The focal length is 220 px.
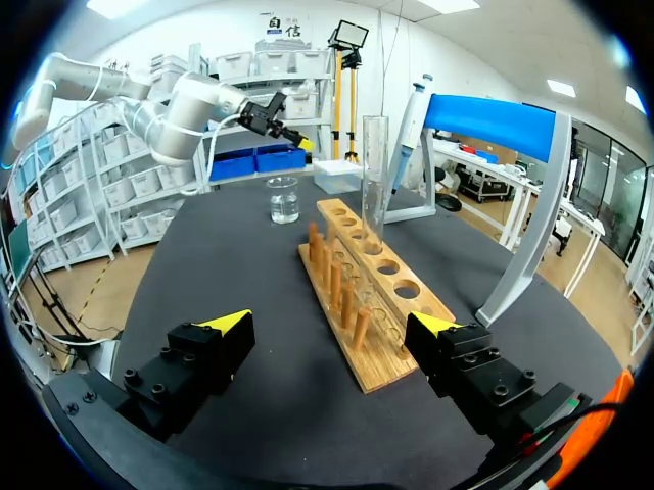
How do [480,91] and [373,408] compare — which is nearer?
[373,408]

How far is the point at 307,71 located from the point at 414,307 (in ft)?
6.314

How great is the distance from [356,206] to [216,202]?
1.296ft

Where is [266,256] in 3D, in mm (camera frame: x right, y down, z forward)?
(-107, 30, 342)

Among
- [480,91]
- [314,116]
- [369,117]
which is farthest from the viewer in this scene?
[480,91]

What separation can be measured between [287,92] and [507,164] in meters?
1.878

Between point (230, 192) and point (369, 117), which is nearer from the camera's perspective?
point (369, 117)

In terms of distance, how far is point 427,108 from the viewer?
29.9 centimetres

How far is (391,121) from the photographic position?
238.3 centimetres

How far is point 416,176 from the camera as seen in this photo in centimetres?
285.3

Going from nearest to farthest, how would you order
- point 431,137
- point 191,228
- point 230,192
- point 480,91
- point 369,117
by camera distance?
point 369,117
point 431,137
point 191,228
point 230,192
point 480,91

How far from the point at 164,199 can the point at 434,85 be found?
375.0 centimetres

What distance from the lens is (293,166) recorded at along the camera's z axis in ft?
5.664

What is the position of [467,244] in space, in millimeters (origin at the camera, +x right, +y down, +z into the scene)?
(268, 12, 365)

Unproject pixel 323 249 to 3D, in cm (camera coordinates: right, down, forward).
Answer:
(-0.9, 1.2, 23.8)

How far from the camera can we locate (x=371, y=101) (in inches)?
85.40

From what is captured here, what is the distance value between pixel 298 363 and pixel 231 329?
5.34 inches

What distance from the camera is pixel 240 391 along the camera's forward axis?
0.155 metres

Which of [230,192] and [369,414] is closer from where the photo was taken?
[369,414]

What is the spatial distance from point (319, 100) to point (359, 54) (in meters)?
0.649

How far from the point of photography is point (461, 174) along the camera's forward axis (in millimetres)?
2758

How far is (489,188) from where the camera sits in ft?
8.544

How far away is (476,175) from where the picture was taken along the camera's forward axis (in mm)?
2552
